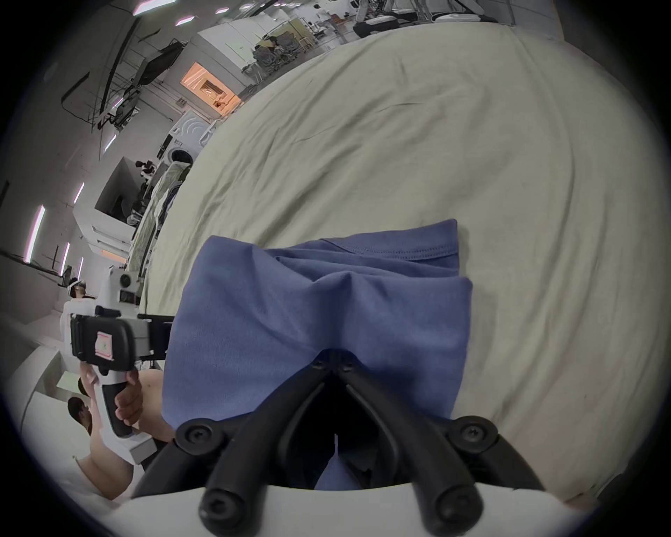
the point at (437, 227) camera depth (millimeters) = 121
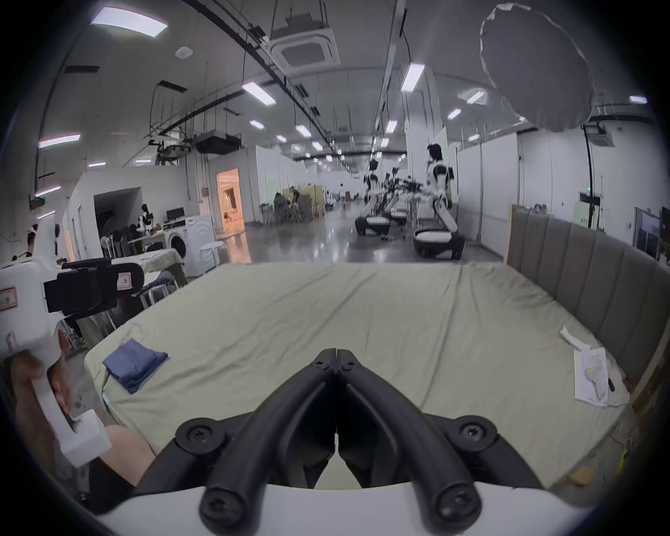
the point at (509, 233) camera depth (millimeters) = 930
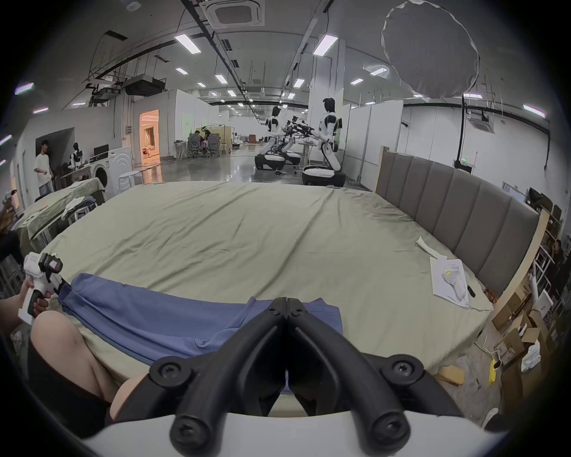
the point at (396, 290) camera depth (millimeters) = 356
